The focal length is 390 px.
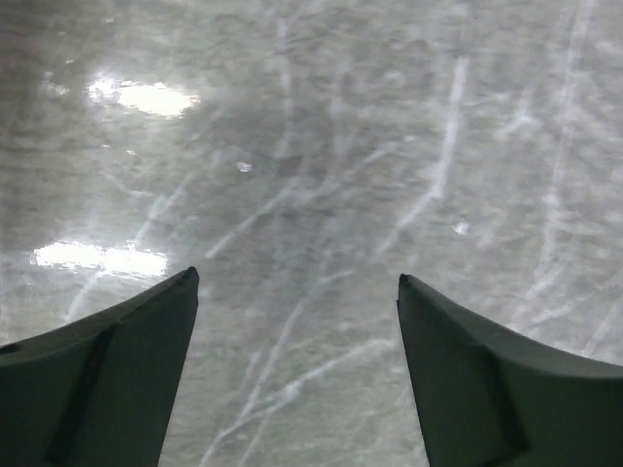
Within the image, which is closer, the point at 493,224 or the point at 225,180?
the point at 225,180

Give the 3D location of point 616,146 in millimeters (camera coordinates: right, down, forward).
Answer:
(260, -74, 330)

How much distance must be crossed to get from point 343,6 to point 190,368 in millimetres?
269

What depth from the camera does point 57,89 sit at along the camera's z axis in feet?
0.724

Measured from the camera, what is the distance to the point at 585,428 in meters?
0.052

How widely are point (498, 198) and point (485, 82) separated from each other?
90 mm

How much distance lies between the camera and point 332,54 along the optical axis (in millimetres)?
253

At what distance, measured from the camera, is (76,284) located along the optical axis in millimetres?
251

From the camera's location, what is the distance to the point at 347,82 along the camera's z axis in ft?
0.853

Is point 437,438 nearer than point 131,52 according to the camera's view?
Yes

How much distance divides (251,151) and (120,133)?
3.12 inches

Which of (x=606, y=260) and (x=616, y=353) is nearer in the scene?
(x=606, y=260)

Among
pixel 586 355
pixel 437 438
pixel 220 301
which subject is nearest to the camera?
pixel 437 438

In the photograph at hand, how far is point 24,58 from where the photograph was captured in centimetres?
21.3

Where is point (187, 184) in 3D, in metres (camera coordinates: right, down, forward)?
(-0.080, -0.032, 0.252)

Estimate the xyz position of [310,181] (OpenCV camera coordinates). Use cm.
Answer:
(-0.1, -3.6, 27.2)

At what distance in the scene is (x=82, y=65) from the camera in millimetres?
221

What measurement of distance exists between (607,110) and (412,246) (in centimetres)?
19.9

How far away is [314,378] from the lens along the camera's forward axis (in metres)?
0.316

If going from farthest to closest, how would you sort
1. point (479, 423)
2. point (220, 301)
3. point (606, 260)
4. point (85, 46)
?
point (606, 260)
point (220, 301)
point (85, 46)
point (479, 423)

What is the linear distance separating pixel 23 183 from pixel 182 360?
0.175m

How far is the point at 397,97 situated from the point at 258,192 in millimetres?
117

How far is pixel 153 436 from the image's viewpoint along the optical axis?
111 mm
